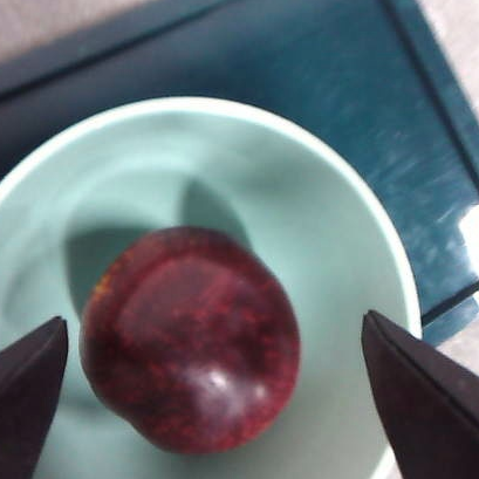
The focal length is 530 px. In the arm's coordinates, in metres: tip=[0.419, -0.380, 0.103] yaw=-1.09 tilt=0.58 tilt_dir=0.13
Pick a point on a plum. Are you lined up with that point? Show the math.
Plum: pixel (191, 356)
Spot straight below the gripper: (214, 326)
Offset right in the picture ≈ -0.006 m
Offset up in the picture ≈ -0.007 m
Picture right, in the arm's axes = (cos(yaw), sin(yaw)) = (cos(-1.09), sin(-1.09)) = (0.462, -0.887)
Picture up, in the arm's axes = (-sin(yaw), cos(yaw)) = (0.887, 0.462)
Move = offset right × picture right + offset up × picture up = -0.006 × (0.462, -0.887) + (-0.007) × (0.887, 0.462) = (-0.009, 0.002) m
Goal = tip + move = (0.419, -0.380) + (-0.009, 0.002) = (0.410, -0.378) m
Length of the move = √((-0.009)² + 0.002²) = 0.009 m
Lined up (within 0.02 m)? 0.009 < 0.02, so yes
